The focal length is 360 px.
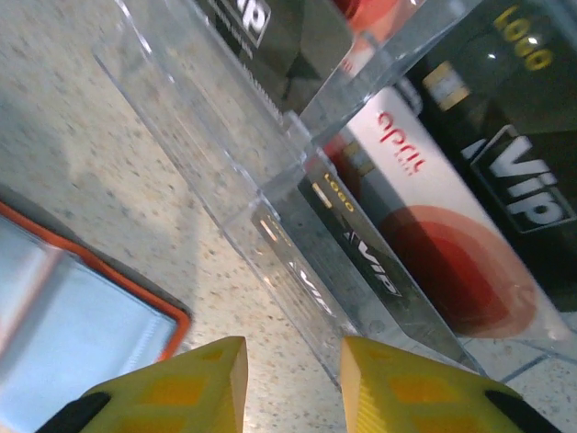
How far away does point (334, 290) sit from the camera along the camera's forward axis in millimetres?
189

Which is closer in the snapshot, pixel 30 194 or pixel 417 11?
pixel 417 11

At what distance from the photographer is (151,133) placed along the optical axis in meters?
0.192

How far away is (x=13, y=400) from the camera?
7.12 inches

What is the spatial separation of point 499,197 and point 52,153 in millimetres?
212

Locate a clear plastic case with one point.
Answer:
[296, 244]

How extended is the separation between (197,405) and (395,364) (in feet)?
0.129

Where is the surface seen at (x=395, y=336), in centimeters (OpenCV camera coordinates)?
(5.6, 6.3, 18.7)

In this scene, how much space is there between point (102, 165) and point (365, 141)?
5.84 inches

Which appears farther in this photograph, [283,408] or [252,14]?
[283,408]

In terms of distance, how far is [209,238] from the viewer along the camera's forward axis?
0.192m

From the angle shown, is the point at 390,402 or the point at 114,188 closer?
the point at 390,402

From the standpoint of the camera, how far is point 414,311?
0.132 meters

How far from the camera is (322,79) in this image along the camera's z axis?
11.4cm

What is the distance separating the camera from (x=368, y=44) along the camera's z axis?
0.103 meters

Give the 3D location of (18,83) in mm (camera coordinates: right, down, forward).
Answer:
(-147, -72, 194)

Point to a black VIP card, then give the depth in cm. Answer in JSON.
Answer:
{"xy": [515, 189], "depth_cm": 9.6}

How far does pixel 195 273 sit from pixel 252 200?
0.050 m

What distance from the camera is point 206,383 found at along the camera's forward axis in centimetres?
6.7
